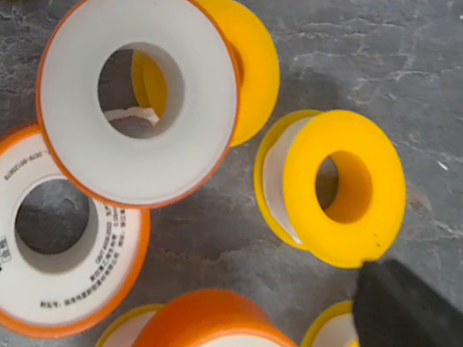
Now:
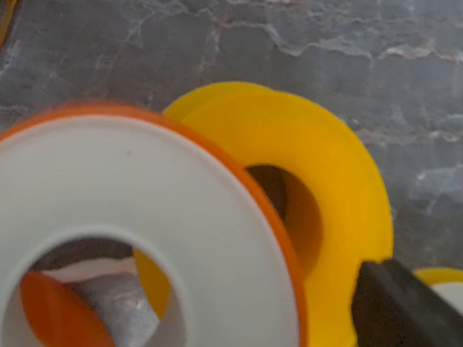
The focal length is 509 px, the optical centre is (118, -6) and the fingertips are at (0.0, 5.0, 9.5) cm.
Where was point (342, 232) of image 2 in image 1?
[254, 70]
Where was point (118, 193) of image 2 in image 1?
[149, 22]
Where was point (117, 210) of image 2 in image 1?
[149, 30]
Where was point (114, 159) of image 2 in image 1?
[146, 6]
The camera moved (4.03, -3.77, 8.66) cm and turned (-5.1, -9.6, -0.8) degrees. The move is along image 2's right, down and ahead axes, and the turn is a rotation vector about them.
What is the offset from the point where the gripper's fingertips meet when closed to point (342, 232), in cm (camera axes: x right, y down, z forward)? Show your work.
Same point in image 1: (254, 70)
Lens distortion: small
Corrected for the turn = (254, 70) rotated by (5.1, 9.6, 0.8) degrees = (348, 30)
Shift in y = 30 - 232 = -202 px
Pixels from centre = 30 - (-6) = 36 px
Depth = (focal length × move down - pixels from centre × move ahead) / shift = (509 × (-3.77) - 36 × 8.66) / (-202) = (-1918.93 - 311.76) / (-202) = -2230.69 / (-202) = 11.0 cm
Right of the camera ≈ 4.8 cm
Down from the camera ≈ 4.8 cm
Offset = (right, down, depth) - fingertips = (4.8, 4.8, 11.0) - (0.0, 5.0, 9.5) = (4.8, -0.2, 1.5) cm
If I closed now, would that point be between the fingertips? maybe
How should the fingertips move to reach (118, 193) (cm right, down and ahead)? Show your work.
Same point in image 1: (149, 22)
Lens distortion: small
Corrected for the turn = (149, 22) rotated by (5.1, 9.6, 0.8) degrees = (236, -22)
Shift in y = -22 - 193 = -215 px
Pixels from centre = -22 - (-6) = -16 px
Depth = (focal length × move down - pixels from centre × move ahead) / shift = (509 × (-3.77) - (-16) × 8.66) / (-215) = (-1918.93 - (-138.56)) / (-215) = -1780.37 / (-215) = 8.3 cm
Right of the camera ≈ 0.0 cm
Down from the camera ≈ 3.0 cm
Offset = (right, down, depth) - fingertips = (0.0, 3.0, 8.3) - (0.0, 5.0, 9.5) = (0.0, -2.0, -1.2) cm
If I closed now, would that point be between the fingertips? no
